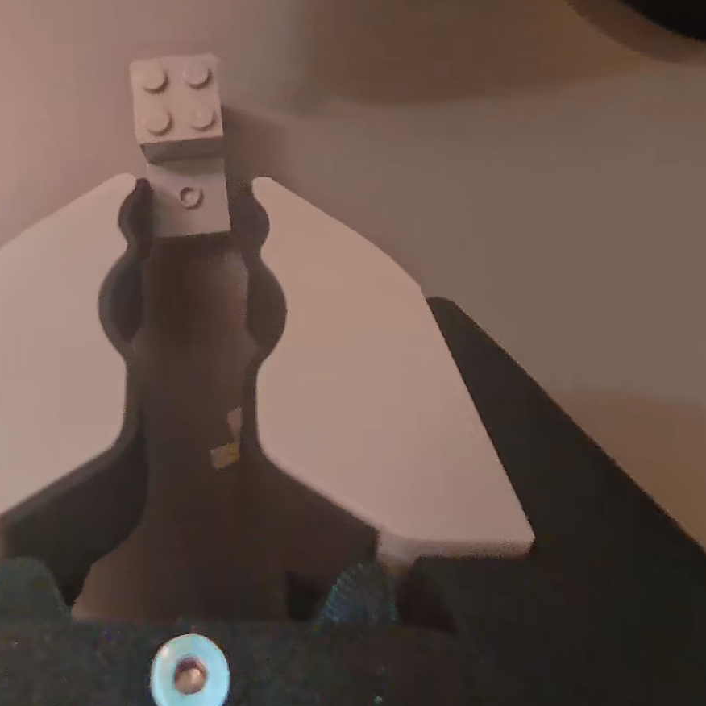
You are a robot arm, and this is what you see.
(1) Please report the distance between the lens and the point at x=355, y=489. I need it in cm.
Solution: 7.3 cm
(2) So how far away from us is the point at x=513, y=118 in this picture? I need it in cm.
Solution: 15.4 cm
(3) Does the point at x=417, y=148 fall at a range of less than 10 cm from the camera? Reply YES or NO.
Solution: NO
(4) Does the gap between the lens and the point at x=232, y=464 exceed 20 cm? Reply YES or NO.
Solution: NO
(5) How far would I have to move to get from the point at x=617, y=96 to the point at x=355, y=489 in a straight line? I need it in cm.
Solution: 12.8 cm
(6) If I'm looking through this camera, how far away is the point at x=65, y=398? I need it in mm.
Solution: 73 mm
